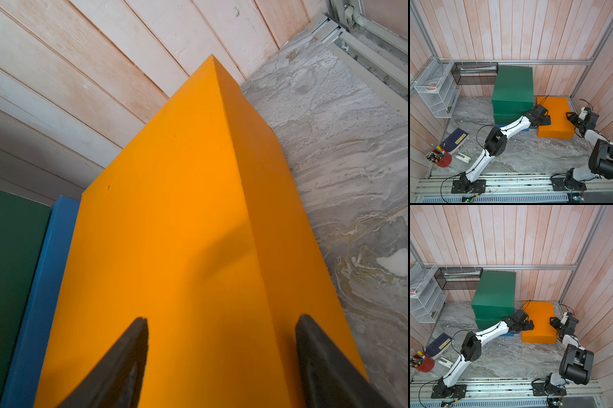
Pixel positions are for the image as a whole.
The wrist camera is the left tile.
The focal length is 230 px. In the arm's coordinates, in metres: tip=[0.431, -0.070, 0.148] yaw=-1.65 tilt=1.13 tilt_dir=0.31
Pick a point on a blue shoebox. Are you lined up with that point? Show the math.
Blue shoebox: pixel (49, 281)
Going straight down, the gripper lands at: (246, 332)
Gap right in the picture: about -0.314 m
Gap up in the picture: about 0.061 m
Picture right, in the arm's axes = (cos(yaw), sin(yaw)) = (cos(-1.65), sin(-1.65)) = (-0.079, -0.997)
Picture up, in the arm's axes = (-sin(yaw), cos(yaw)) = (0.997, -0.079)
Move = gap right * picture right + gap up * picture up = -0.314 * (-0.079, -0.997) + 0.061 * (0.997, -0.079) = (0.086, 0.308) m
Target = tip + move = (0.431, -0.070) + (0.086, 0.308) = (0.517, 0.238) m
Distance to move = sqrt(0.086^2 + 0.308^2) = 0.320 m
Lined up (within 0.02 m)? 0.320 >= 0.02, so no
